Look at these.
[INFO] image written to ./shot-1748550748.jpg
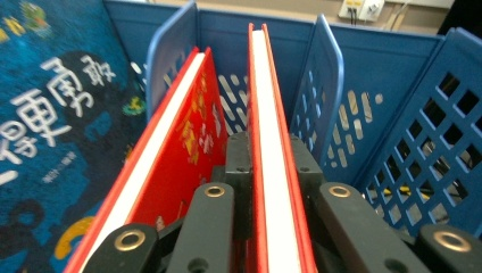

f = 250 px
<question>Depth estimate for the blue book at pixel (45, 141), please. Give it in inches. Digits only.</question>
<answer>5.2</answer>
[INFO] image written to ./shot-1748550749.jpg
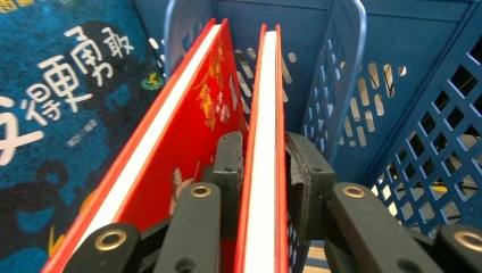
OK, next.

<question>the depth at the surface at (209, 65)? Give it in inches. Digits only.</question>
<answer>5.3</answer>
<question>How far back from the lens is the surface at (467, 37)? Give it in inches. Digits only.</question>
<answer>5.9</answer>
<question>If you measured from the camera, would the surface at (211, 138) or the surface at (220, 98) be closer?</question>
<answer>surface at (211, 138)</answer>
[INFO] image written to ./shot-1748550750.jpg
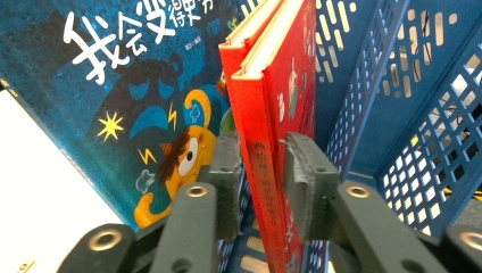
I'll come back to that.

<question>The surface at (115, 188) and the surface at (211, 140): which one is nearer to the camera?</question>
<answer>surface at (115, 188)</answer>
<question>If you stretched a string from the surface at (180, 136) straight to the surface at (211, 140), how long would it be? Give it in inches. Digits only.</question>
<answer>1.9</answer>
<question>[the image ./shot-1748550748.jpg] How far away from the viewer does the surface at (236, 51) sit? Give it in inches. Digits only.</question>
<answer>7.1</answer>
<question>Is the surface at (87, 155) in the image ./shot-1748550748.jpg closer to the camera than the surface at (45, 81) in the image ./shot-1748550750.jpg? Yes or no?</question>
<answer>no</answer>
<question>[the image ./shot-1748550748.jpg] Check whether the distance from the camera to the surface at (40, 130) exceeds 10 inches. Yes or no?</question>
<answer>no</answer>
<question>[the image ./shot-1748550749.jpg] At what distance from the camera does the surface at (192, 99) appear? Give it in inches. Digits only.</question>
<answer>4.5</answer>
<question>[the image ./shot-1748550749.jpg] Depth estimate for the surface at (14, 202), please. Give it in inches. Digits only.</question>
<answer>4.5</answer>
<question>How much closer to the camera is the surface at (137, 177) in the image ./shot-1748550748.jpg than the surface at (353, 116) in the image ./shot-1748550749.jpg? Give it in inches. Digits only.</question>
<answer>5.7</answer>
